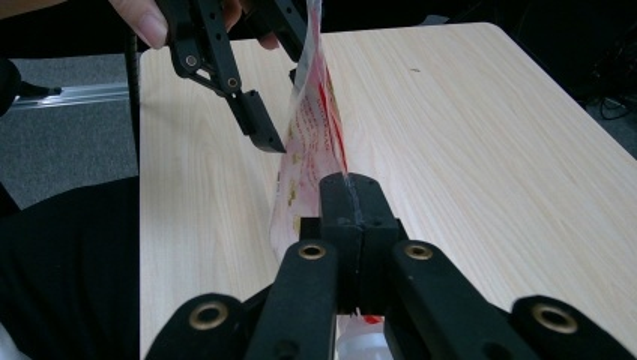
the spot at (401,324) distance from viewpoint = 71 millimeters
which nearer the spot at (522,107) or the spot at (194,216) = the spot at (194,216)
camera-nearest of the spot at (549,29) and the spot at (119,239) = the spot at (119,239)
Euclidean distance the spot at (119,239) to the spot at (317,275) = 376 millimeters
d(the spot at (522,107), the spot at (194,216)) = 453 millimeters
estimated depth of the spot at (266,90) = 427 millimeters
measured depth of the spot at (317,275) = 65 millimeters
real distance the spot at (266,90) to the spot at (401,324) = 394 millimeters
